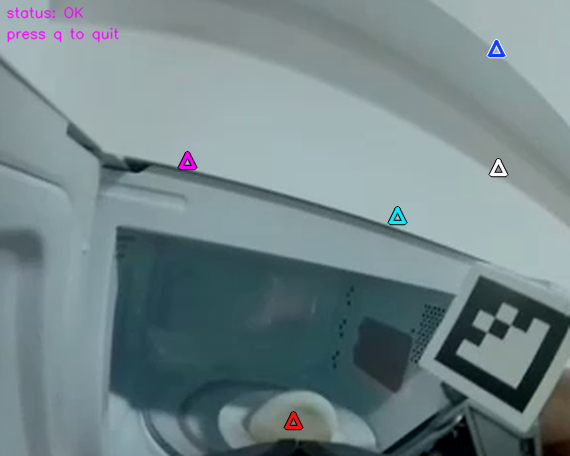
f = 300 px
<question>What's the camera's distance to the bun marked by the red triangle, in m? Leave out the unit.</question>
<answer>0.213</answer>
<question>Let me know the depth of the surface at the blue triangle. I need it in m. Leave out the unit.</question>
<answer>0.496</answer>
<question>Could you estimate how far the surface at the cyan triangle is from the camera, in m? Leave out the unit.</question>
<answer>0.581</answer>
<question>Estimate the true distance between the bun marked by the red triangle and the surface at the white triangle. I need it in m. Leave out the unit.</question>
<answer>0.811</answer>
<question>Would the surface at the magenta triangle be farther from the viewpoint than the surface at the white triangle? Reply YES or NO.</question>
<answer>NO</answer>
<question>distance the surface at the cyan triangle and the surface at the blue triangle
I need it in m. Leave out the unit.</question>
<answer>0.405</answer>
